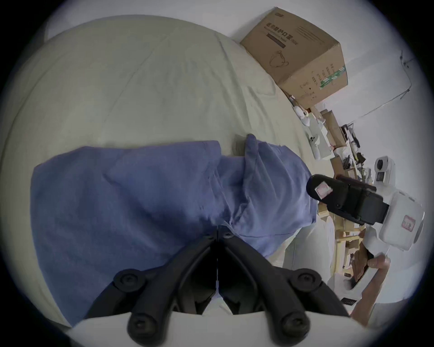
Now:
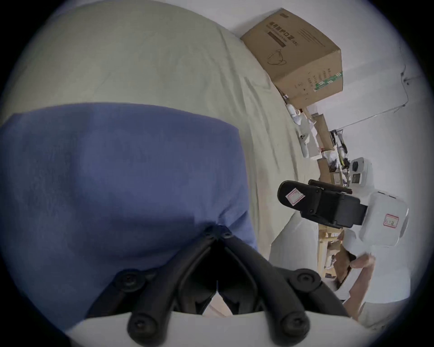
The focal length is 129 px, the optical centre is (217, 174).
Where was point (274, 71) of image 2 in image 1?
[278, 74]
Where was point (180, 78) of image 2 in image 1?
[182, 101]
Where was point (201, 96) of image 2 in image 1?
[204, 117]
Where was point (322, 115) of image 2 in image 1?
[331, 111]
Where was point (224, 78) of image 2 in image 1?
[226, 91]
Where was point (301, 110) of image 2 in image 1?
[309, 110]
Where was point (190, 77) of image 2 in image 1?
[192, 98]
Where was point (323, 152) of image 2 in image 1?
[335, 150]
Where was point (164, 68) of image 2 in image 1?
[166, 92]
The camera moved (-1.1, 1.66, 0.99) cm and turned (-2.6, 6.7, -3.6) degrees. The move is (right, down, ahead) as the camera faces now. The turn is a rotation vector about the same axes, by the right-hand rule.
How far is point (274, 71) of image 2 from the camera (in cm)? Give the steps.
Match in image 1: (278, 74)
Lens distortion: too large to triangulate
Depth by eye ≈ 53.9 cm
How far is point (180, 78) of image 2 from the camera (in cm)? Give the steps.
Match in image 1: (182, 101)
Lens distortion: too large to triangulate
Depth by eye ≈ 14.6 cm
